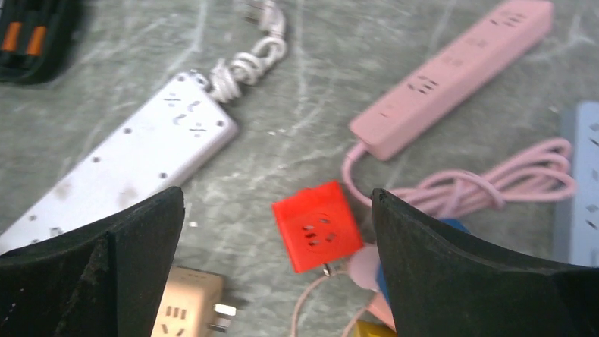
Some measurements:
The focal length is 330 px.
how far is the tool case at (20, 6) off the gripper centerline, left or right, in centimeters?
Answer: left: 28.8 cm
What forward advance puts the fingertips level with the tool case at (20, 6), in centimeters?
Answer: 26.9 cm
